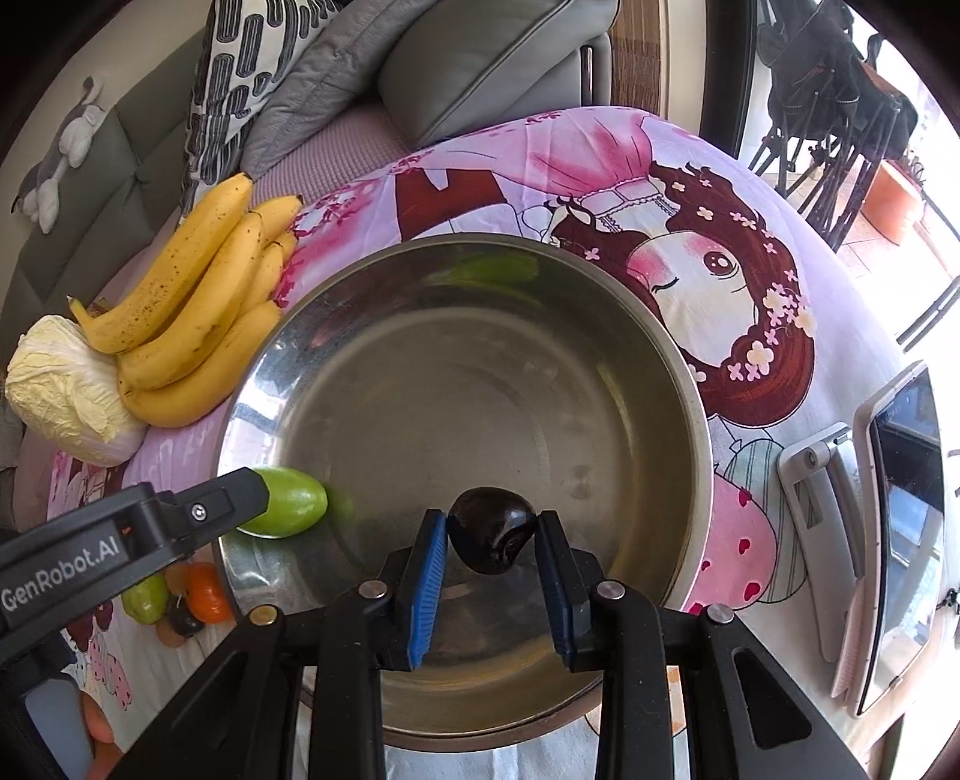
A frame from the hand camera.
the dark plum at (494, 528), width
2.6 cm
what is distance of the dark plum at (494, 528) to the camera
10.5 cm
